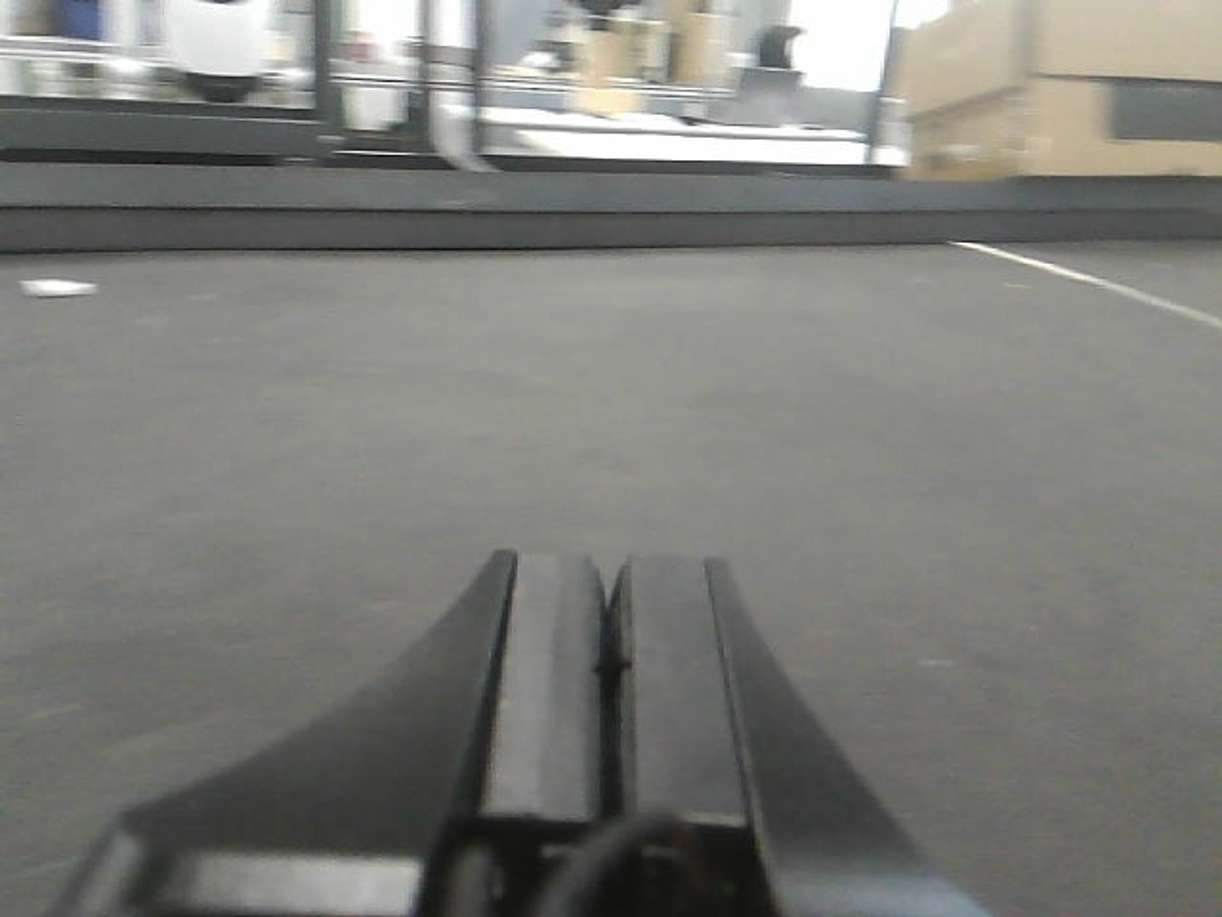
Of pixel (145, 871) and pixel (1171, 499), pixel (1171, 499) is lower.
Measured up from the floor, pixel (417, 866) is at 6 inches.
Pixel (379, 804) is 6 inches above the floor.
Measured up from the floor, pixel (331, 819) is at 6 inches.
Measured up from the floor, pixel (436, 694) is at 6 inches.
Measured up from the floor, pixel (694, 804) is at 6 inches.
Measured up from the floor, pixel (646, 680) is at 6 inches.
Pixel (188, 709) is 0 inches above the floor.
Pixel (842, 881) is 6 inches above the floor.
